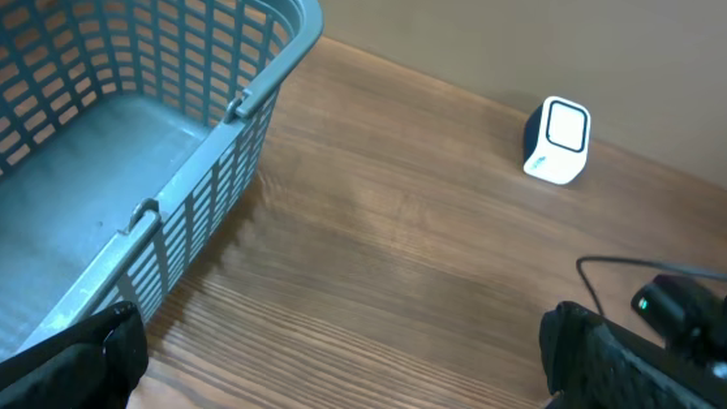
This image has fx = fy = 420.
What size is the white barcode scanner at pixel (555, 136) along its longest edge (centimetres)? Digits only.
14.6

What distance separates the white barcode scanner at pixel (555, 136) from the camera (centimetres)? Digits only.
69.6

